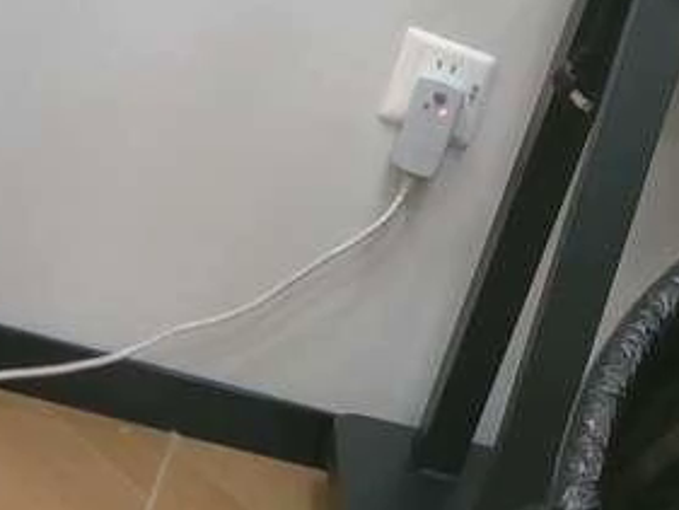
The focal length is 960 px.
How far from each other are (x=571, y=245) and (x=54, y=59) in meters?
0.498

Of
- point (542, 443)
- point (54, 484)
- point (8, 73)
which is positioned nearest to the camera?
point (542, 443)

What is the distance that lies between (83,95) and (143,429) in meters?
0.311

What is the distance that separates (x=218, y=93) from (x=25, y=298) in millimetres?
261

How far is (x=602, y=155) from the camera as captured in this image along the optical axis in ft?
1.970

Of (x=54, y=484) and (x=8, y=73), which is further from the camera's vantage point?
(x=8, y=73)

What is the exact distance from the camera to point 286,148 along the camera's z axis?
889 mm

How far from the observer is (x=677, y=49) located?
1.937 feet

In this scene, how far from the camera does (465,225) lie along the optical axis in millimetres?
904

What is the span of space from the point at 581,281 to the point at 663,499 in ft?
1.267

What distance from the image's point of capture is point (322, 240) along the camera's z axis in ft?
2.983

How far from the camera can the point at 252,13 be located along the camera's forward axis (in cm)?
86.0

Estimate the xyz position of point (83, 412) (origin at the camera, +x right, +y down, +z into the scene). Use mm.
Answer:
(-236, 149, 939)

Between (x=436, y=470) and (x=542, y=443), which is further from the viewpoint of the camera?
(x=436, y=470)

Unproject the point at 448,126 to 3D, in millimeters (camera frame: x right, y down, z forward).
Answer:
(97, -113, 843)

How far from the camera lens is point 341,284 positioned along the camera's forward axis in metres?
0.920

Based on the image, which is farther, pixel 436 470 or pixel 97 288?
pixel 97 288

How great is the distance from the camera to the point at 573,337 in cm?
60.8

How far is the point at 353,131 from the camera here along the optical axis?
2.898ft

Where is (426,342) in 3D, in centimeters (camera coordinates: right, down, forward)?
(8.6, 8.6, 93.3)

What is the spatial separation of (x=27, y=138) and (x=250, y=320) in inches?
9.76

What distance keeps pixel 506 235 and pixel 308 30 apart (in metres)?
0.259

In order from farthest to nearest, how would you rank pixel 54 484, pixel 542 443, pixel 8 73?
pixel 8 73, pixel 54 484, pixel 542 443
